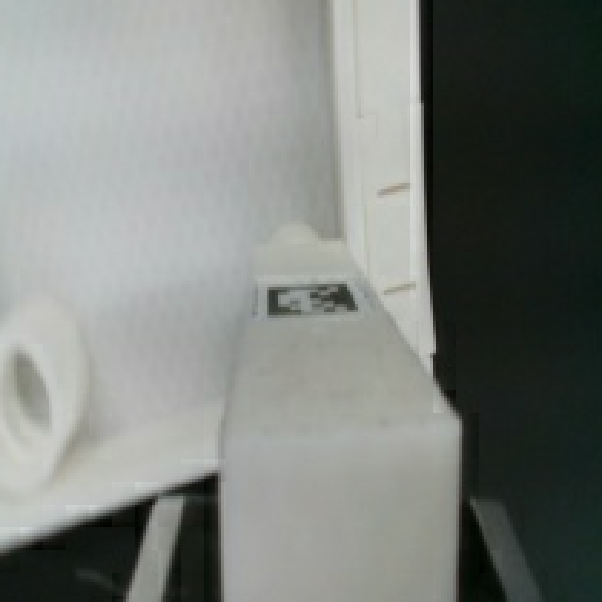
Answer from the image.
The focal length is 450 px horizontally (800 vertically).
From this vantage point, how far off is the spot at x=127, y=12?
168 mm

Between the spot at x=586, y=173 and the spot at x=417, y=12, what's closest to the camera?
the spot at x=417, y=12

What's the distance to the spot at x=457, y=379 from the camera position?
195 mm

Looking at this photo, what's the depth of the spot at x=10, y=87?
170 mm

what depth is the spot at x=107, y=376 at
186 mm

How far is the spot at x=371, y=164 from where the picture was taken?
157 mm

